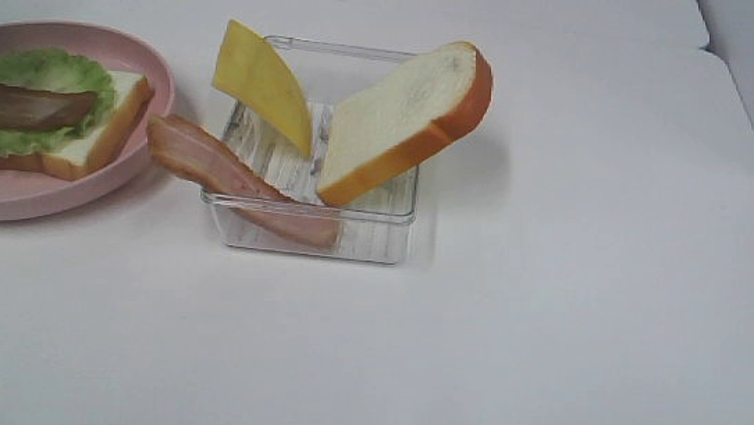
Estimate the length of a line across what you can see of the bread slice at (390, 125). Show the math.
Real span: about 13.0 cm
Endpoints: (322, 168), (487, 65)
Apparent span = sqrt((487 - 322)^2 + (168 - 65)^2) = 195 px
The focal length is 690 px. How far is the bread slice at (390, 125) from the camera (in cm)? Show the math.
Distance = focal length * real span / apparent span = 690 * 13.0 / 195 = 46.0 cm
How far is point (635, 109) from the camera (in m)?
0.59
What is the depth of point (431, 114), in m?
0.43
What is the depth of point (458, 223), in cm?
48.9
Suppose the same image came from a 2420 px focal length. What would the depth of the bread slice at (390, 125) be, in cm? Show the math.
Distance = focal length * real span / apparent span = 2420 * 13.0 / 195 = 161.3 cm
